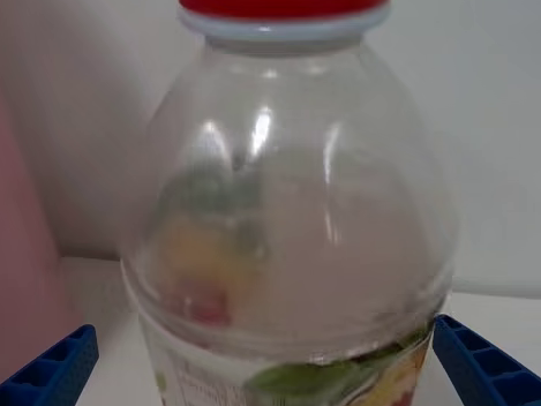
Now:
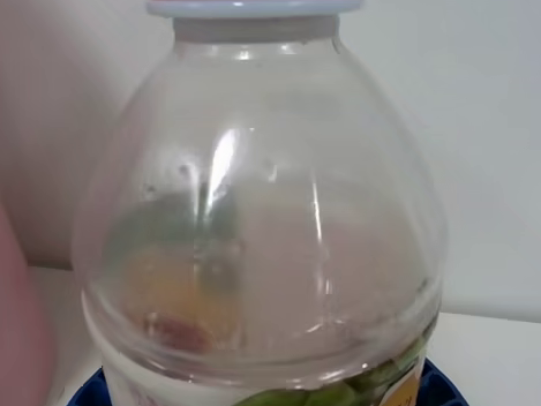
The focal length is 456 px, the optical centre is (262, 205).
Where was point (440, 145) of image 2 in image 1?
[435, 127]
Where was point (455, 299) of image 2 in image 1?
[458, 278]
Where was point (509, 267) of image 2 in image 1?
[508, 245]
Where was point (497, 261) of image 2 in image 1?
[497, 239]
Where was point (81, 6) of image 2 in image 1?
[105, 9]
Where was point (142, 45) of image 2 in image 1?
[159, 42]
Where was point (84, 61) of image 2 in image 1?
[108, 59]
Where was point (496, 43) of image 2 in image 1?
[482, 28]
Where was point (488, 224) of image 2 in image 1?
[486, 203]
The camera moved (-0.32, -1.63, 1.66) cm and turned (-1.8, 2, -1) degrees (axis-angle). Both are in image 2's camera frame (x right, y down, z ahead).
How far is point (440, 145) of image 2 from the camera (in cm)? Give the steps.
In image 1: (435, 127)
Lens distortion: small
Corrected for the turn = (435, 127) rotated by (1.8, -2, 1) degrees = (419, 116)
Parallax in y = 116 − 145 = -29 px
Pixels from centre = 116 − 205 = -89 px
Depth = (focal length × move down − pixels from centre × move ahead) / parallax = (456 × (-1.63) − (-89) × 1.66) / (-29) = (-743.28 − (-147.74)) / (-29) = -595.54 / (-29) = 20.5 cm
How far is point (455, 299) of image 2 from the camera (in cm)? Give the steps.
In image 1: (458, 278)
Lens distortion: small
Corrected for the turn = (458, 278) rotated by (1.8, -2, 1) degrees = (437, 266)
Parallax in y = 266 − 299 = -33 px
Pixels from centre = 266 − 205 = 61 px
Depth = (focal length × move down − pixels from centre × move ahead) / parallax = (456 × (-1.63) − 61 × 1.66) / (-33) = (-743.28 − 101.26) / (-33) = -844.54 / (-33) = 25.6 cm
